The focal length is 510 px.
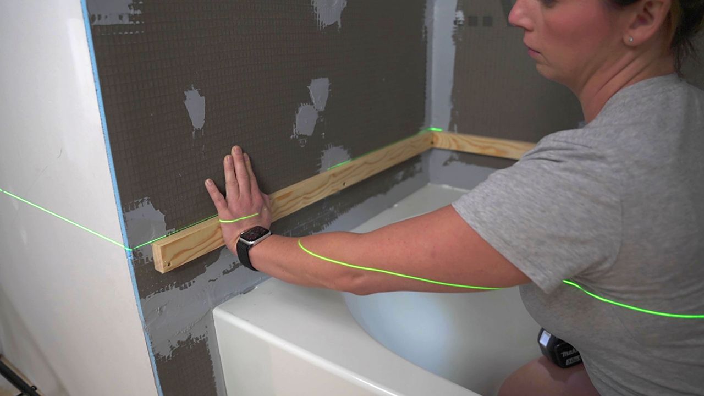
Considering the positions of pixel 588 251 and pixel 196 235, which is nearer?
pixel 588 251

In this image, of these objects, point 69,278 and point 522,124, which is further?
point 522,124

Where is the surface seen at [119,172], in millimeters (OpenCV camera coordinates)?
(-377, -41, 829)

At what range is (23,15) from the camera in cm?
85

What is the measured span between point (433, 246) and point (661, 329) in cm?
34

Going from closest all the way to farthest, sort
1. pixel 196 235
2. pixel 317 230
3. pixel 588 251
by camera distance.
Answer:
pixel 588 251
pixel 196 235
pixel 317 230

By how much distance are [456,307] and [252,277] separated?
23.3 inches

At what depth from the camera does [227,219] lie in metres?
0.98

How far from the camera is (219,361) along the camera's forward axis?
1105 mm

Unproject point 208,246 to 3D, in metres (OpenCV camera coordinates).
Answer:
(-0.28, 0.09, 0.99)

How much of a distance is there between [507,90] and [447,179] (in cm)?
36

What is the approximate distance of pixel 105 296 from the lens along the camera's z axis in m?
0.99

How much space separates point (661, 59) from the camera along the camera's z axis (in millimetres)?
734

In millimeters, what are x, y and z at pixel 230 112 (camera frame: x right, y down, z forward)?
(-232, -164, 978)

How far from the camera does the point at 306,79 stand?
44.4 inches

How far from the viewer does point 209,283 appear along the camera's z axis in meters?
1.04

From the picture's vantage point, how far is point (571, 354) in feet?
3.65

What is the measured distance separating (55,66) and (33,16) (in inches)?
3.4

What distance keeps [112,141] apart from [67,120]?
12 cm

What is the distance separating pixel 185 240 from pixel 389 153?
27.7 inches

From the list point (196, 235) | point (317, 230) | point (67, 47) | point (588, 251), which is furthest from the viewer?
point (317, 230)

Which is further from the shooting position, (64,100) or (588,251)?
(64,100)

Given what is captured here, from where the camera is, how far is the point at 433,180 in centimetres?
177
